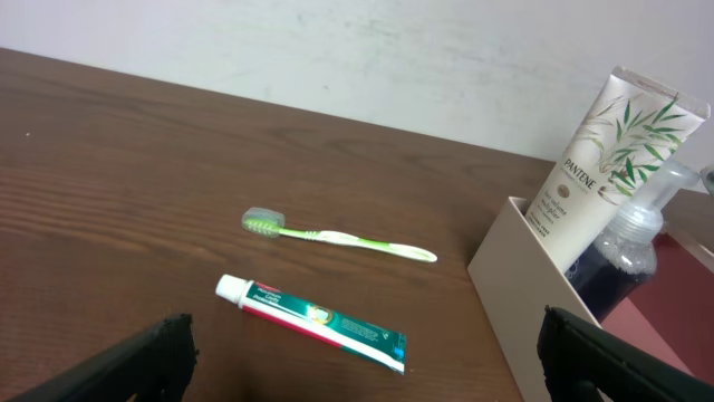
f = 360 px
Prompt: For the tube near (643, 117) to be deleted by the crop, which half of the frame should be trimmed off, left or right?
Response: right

Prompt: If the tube slid straight toward the gripper, which way would it move across this image, left or right?
Response: left

Prompt: To get the bottle near (616, 266) out of the picture by the longest sideways route, do I slide it left or right?
Response: left

